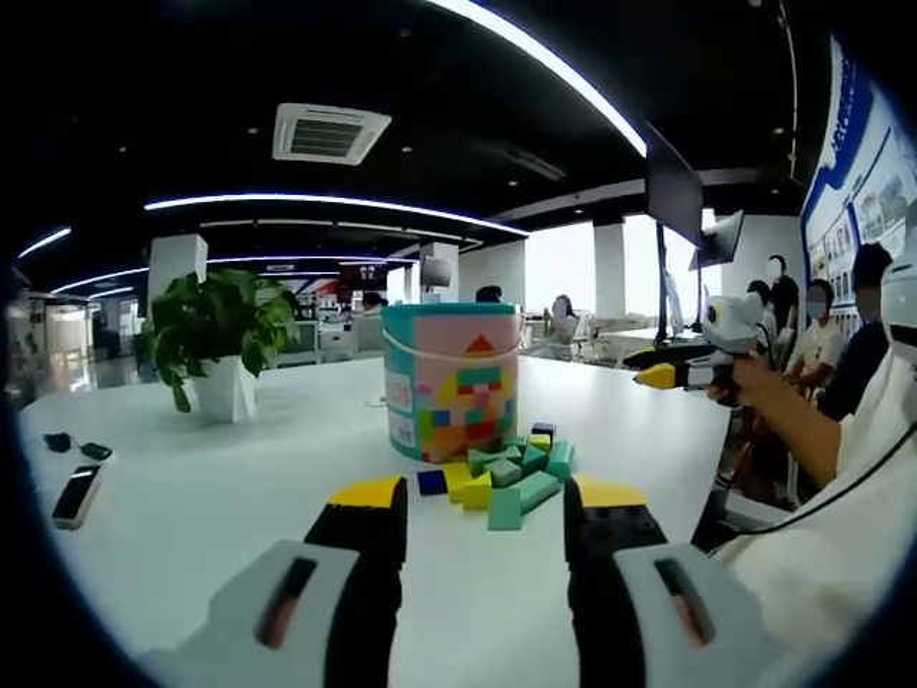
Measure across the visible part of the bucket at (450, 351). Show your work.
True span ≈ 17.1 cm
Edge pixels: (386, 385), (516, 379)
Span in pixels = √((516 − 386)² + (385 − 379)²) = 130 px
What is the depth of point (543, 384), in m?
0.776
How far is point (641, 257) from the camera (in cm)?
422.7
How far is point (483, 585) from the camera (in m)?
0.172
